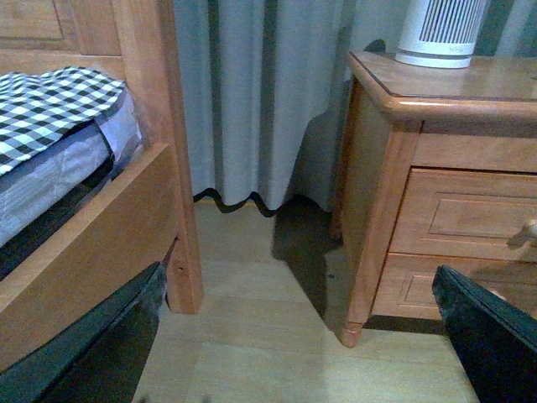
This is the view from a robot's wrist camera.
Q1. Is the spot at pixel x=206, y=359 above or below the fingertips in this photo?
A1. below

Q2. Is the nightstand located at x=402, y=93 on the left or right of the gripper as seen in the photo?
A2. right

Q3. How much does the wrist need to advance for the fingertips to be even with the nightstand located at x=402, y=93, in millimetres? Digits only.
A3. 330

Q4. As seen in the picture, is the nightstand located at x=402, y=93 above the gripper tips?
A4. yes

